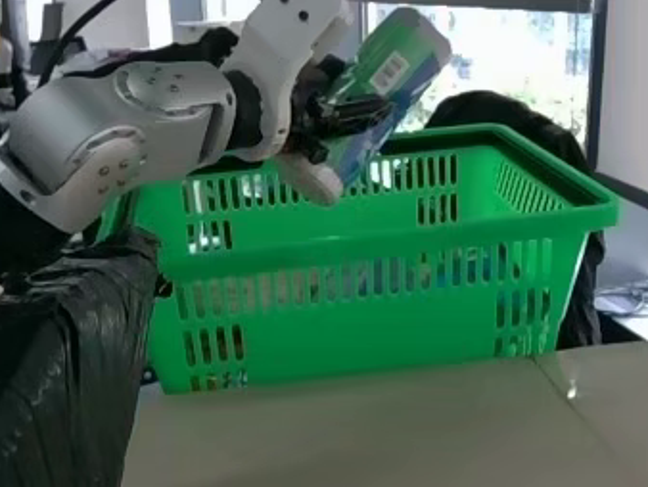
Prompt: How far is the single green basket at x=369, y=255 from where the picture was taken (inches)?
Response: 20.9 inches

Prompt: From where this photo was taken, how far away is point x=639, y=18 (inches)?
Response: 37.1 inches

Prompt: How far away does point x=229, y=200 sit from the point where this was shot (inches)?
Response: 30.4 inches

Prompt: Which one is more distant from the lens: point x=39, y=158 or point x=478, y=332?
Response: point x=478, y=332

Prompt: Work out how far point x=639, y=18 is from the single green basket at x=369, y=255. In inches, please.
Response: 24.7 inches

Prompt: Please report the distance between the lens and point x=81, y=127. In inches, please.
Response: 12.9 inches

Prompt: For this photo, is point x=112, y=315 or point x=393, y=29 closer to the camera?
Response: point x=112, y=315

